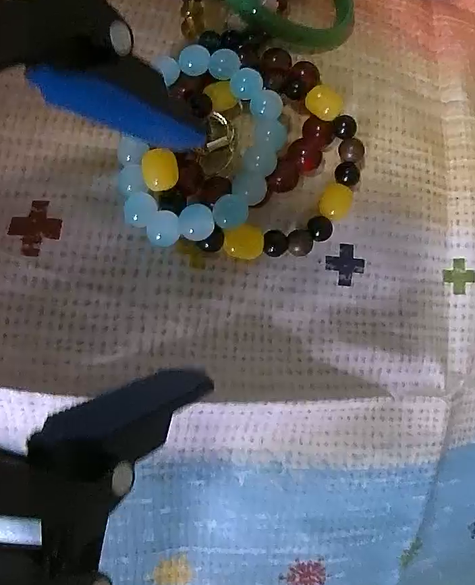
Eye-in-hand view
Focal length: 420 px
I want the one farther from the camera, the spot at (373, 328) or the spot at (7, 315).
Of the spot at (373, 328) and the spot at (7, 315), the more remote from the camera is the spot at (373, 328).
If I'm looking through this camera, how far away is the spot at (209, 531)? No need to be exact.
Along the camera's viewing axis, the spot at (209, 531) is 15 centimetres out.
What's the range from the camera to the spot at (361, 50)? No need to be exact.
The estimated depth of the spot at (361, 50) from the camera is 16 centimetres.
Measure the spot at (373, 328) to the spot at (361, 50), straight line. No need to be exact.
The straight-line distance between the spot at (373, 328) and the spot at (361, 50) is 13 centimetres.
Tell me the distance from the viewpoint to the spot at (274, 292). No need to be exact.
The distance from the camera to the spot at (274, 292) is 15 centimetres.
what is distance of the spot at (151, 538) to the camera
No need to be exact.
Seen from the camera, the spot at (151, 538) lies at a depth of 14 centimetres.
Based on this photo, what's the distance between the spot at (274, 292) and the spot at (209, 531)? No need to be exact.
As the crow flies, the spot at (274, 292) to the spot at (209, 531) is 10 centimetres.
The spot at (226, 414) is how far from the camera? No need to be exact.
The spot at (226, 414) has a depth from the camera of 14 centimetres.
